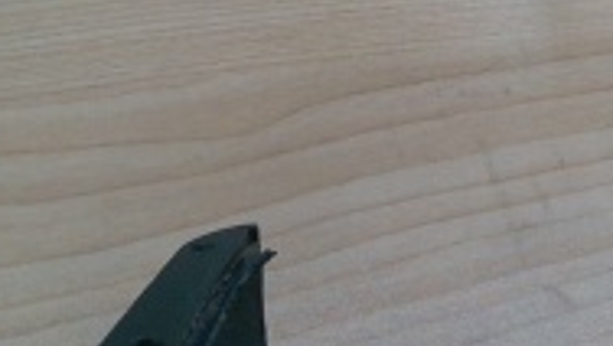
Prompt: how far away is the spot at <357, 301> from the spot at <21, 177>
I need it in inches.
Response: 3 inches

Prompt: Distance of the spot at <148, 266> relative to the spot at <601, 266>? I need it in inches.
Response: 4 inches

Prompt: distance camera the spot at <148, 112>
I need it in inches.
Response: 7 inches

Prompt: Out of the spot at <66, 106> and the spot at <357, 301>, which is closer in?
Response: the spot at <357, 301>

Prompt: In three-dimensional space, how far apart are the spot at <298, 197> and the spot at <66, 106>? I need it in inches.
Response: 2 inches

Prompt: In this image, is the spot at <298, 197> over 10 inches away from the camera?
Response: nope

